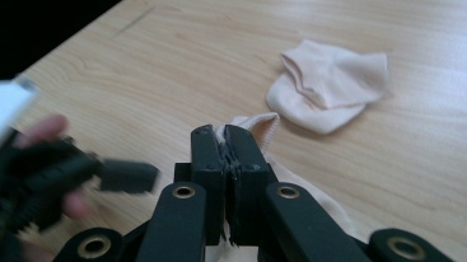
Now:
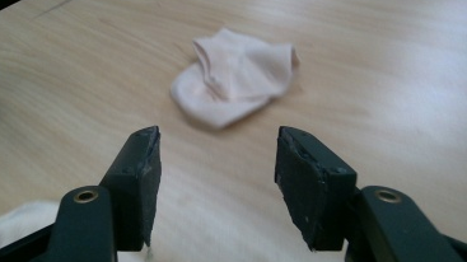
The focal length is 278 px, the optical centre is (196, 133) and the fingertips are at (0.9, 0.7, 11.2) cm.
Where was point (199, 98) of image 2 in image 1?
[299, 107]
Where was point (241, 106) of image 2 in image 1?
[341, 113]
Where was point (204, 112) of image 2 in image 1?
[310, 120]
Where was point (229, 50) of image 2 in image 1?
[318, 60]
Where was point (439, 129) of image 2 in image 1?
out of view
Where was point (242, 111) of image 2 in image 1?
[345, 118]
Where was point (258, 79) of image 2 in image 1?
[353, 87]
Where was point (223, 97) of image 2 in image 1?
[320, 105]
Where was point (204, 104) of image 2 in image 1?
[306, 113]
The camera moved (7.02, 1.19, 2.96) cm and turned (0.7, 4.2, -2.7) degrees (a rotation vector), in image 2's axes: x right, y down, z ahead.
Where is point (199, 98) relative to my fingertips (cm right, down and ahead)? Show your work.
Same point in image 1: (299, 107)
Lens distortion: small
Corrected for the turn = (299, 107) rotated by (-0.7, -4.2, 2.7) degrees = (277, 115)
Parallax in x = 277 - 199 = 78 px
Pixels from centre = 277 - 196 = 81 px
Depth = (focal length × move right - pixels from centre × move ahead) / parallax = (278 × 7.02 - 81 × 2.96) / 78 = (1951.56 - 239.76) / 78 = 1711.8 / 78 = 21.9 cm
Right of the camera = (x - centre x) × depth / focal length = (199 - 196) × 21.9 / 278 = 0.2 cm
Down from the camera = (y - centre y) × depth / focal length = (98 - 133) × 21.9 / 278 = -2.8 cm
Offset = (right, down, depth) - fingertips = (0.2, -2.8, 21.9) - (0.9, 0.7, 11.2) = (-0.7, -3.5, 10.7) cm
If I closed now, would that point be between the fingertips? no
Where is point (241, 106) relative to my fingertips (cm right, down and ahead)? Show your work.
Same point in image 1: (341, 113)
Lens distortion: small
Corrected for the turn = (341, 113) rotated by (-0.7, -4.2, 2.7) degrees = (317, 123)
Parallax in x = 317 - 241 = 76 px
Pixels from centre = 317 - 196 = 121 px
Depth = (focal length × move right - pixels from centre × move ahead) / parallax = (278 × 7.02 - 121 × 2.96) / 76 = (1951.56 - 358.16) / 76 = 1593.4 / 76 = 21.0 cm
Right of the camera = (x - centre x) × depth / focal length = (241 - 196) × 21.0 / 278 = 3.4 cm
Down from the camera = (y - centre y) × depth / focal length = (106 - 133) × 21.0 / 278 = -2.0 cm
Offset = (right, down, depth) - fingertips = (3.4, -2.0, 21.0) - (0.9, 0.7, 11.2) = (2.5, -2.7, 9.8) cm
If I closed now, would that point be between the fingertips? no
